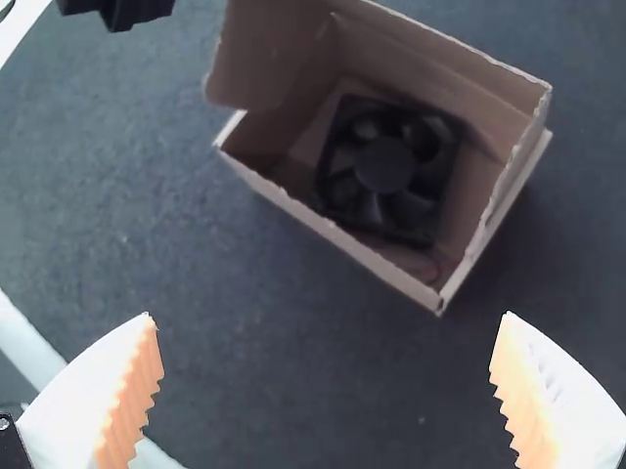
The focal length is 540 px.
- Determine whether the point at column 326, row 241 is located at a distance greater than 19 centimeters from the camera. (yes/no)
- yes
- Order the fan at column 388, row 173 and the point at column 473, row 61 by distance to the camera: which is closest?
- Of the fan at column 388, row 173 and the point at column 473, row 61, the shallower in depth is the point at column 473, row 61.
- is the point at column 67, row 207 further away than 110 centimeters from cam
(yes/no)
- no
